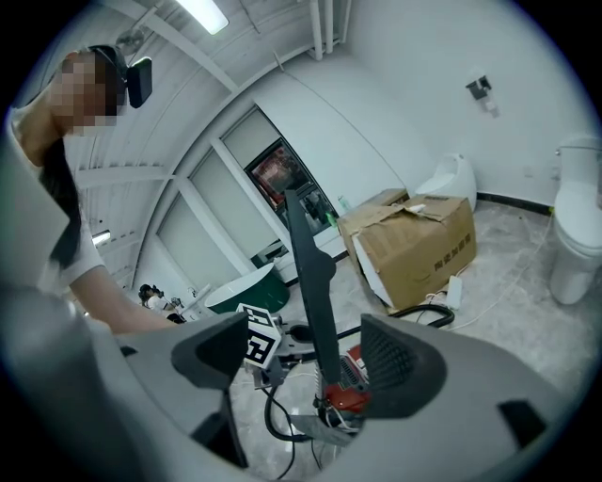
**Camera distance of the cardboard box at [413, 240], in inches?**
The depth is 24.6 inches.

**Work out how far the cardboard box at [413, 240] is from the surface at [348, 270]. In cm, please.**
approx 104.8 centimeters

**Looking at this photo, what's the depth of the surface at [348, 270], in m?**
The camera is 1.615 meters from the surface at [348, 270].

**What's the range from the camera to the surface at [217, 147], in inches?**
Close to 64.0 inches.

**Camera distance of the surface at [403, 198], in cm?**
I'd estimate 110.7 centimeters.

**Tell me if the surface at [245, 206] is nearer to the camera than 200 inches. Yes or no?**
yes

